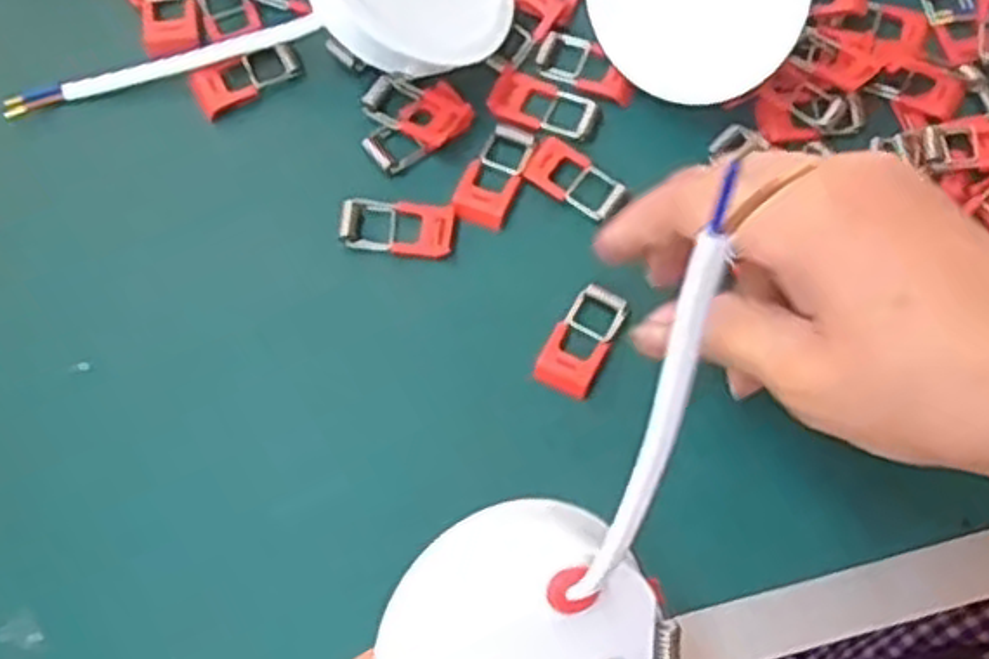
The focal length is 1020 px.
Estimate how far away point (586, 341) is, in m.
0.33
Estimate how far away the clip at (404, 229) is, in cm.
34.3
